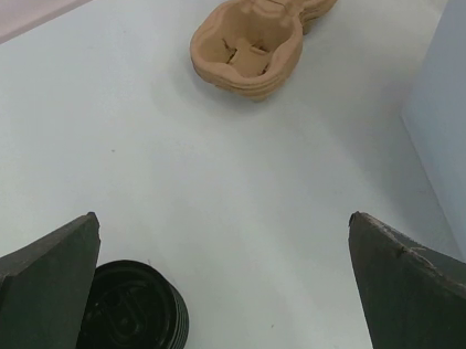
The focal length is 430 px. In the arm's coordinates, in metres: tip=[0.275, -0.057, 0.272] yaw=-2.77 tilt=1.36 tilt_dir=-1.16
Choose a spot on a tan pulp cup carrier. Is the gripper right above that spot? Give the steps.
Tan pulp cup carrier: pixel (246, 49)
Going straight down, the gripper lands at: (271, 328)
Error right in the image ~ -0.010 m
Error up in the image ~ 0.294 m
Image right, in the arm's axes = (cos(yaw), sin(yaw)) = (cos(-2.77), sin(-2.77)) = (-0.932, -0.363)
Image up, in the arm's axes = (-sin(yaw), cos(yaw)) = (0.363, -0.932)
Move = error right * image right + error up * image up = -0.010 * (-0.932, -0.363) + 0.294 * (0.363, -0.932) = (0.116, -0.270) m
New position = tip + move = (0.275, -0.057) + (0.116, -0.270) = (0.391, -0.327) m
Distance to move = sqrt(0.116**2 + (-0.270)**2) = 0.294 m
Lined up (within 0.02 m)? 0.294 >= 0.02, so no
